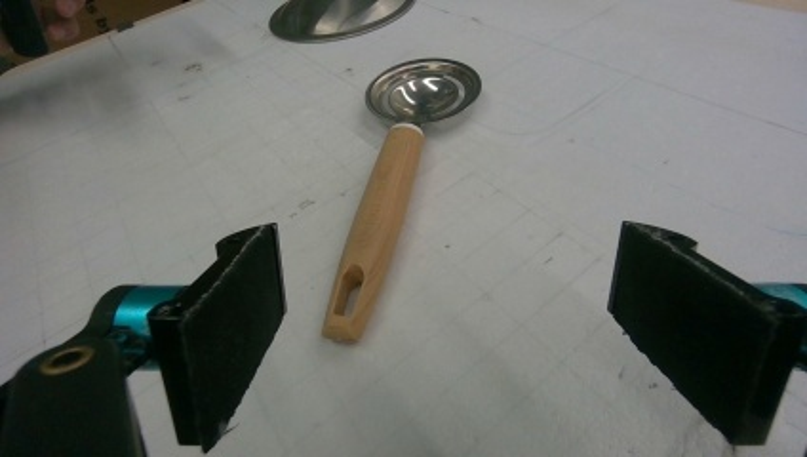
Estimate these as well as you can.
> The handle at (x=368, y=252) width?
0.8 inches
> Who's farther from the camera here, the handle at (x=368, y=252) or the scoop at (x=427, y=88)?
A: the handle B: the scoop
B
